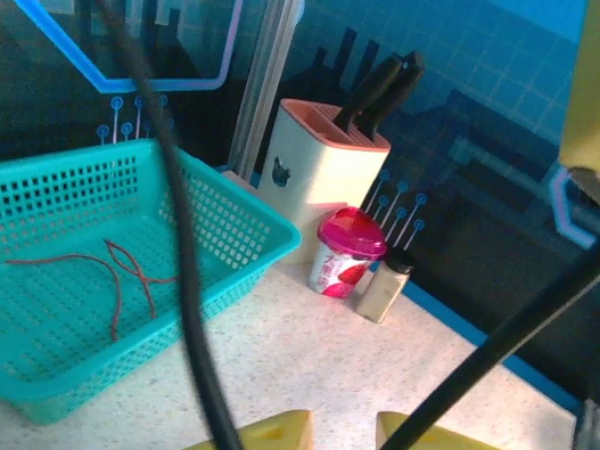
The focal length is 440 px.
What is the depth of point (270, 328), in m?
0.553
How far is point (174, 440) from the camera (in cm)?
40.2
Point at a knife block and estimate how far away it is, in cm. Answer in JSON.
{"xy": [320, 168], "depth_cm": 56.4}
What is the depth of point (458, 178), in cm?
66.9
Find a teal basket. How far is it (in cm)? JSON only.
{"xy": [47, 353], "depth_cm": 41.8}
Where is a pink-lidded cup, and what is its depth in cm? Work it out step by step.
Position in the image: (351, 238)
Opposite edges: (310, 287), (370, 218)
Span in pixels = sqrt((370 - 310)**2 + (287 - 218)**2) = 91 px
Physical span ~ 12.9 cm
Depth = focal length * physical span / span in pixels = 440 * 12.9 / 91 = 62.4 cm
